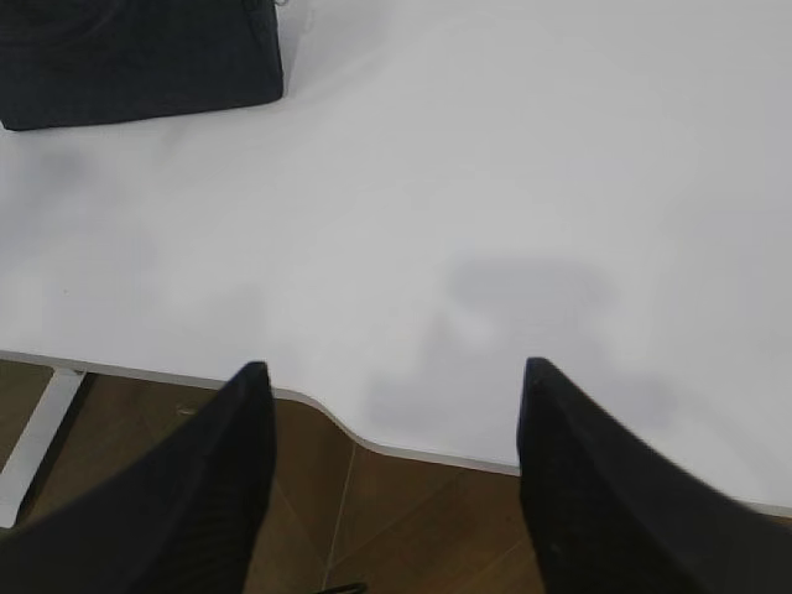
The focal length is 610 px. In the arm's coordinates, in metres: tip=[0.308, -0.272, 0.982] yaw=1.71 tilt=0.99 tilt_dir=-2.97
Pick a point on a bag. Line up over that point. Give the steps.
Bag: pixel (83, 62)
Where the gripper would land: (412, 559)
Error right in the image ≈ -0.232 m
Error up in the image ≈ 0.338 m
Image right, in the arm's axes = (cos(yaw), sin(yaw)) = (cos(1.71), sin(1.71)) = (-0.139, 0.990)
Image up, in the arm's axes = (-sin(yaw), cos(yaw)) = (-0.990, -0.139)
Move = error right · image right + error up · image up = -0.232 · (-0.139, 0.990) + 0.338 · (-0.990, -0.139) = (-0.302, -0.277) m
Target = tip + move = (0.308, -0.272) + (-0.302, -0.277) = (0.006, -0.549) m
Distance to move = √((-0.302)² + (-0.277)²) = 0.410 m
Lined up already (within 0.02 m)? 0.410 ≥ 0.02, so no
